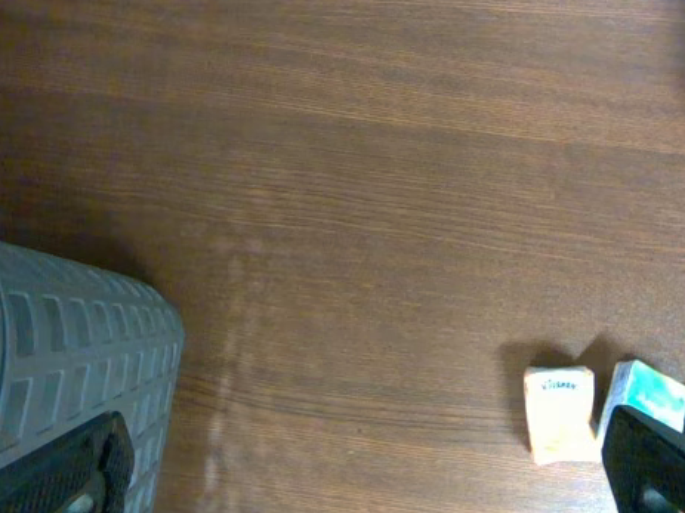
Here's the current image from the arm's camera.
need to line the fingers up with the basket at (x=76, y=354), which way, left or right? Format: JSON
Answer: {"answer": "left"}
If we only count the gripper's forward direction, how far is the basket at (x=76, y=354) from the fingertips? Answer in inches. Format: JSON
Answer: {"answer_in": 5}
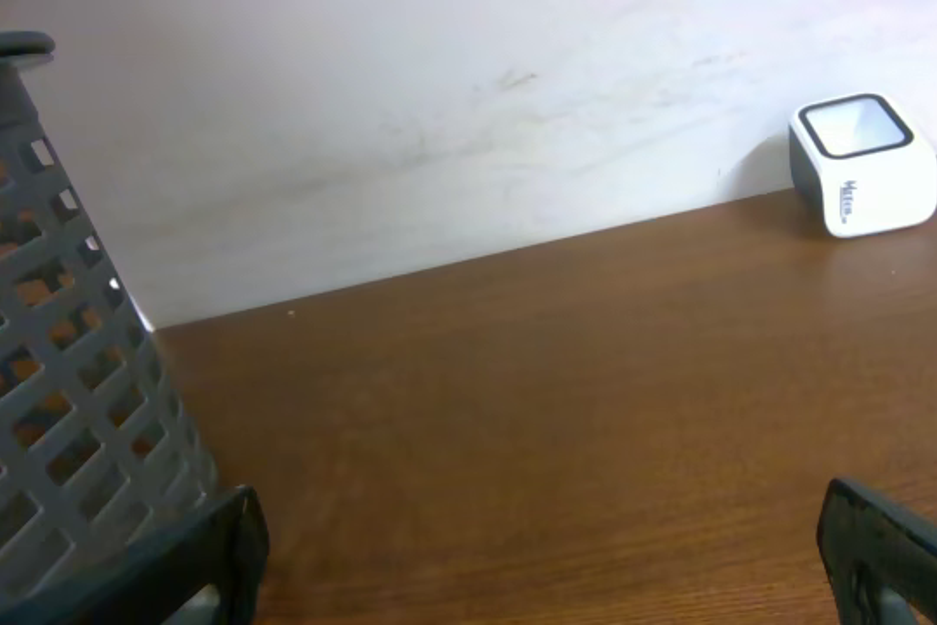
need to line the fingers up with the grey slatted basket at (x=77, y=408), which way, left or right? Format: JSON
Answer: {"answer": "left"}
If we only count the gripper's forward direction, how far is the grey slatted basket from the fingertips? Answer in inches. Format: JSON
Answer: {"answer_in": 5}
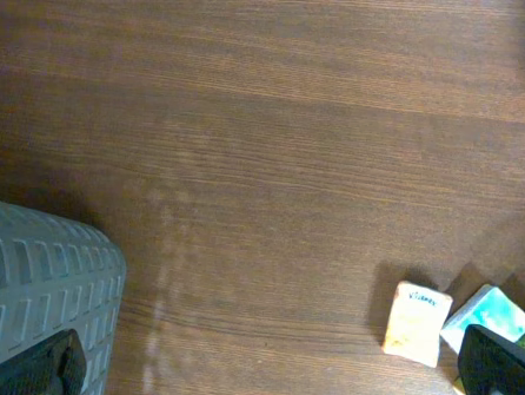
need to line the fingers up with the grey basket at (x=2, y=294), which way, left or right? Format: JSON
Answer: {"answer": "left"}
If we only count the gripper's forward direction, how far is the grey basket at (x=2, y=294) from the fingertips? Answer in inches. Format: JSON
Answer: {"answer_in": 4}
